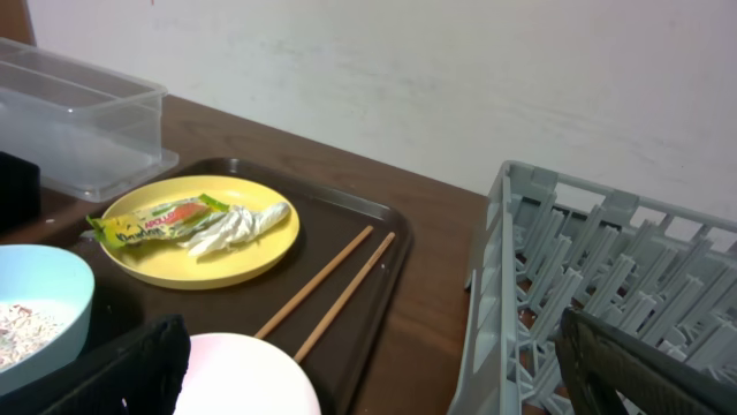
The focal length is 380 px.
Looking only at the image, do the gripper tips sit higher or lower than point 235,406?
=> Higher.
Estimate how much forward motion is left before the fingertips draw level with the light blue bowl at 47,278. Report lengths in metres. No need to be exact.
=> 0.16 m.
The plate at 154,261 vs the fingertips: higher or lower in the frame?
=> Higher.
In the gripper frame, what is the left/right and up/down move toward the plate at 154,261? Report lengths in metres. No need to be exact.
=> 0.19 m to the left, 0.11 m down.
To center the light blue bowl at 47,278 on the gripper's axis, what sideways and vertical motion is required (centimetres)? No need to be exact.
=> 24 cm to the left, 10 cm down.
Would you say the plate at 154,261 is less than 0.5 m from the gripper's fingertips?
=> Yes.
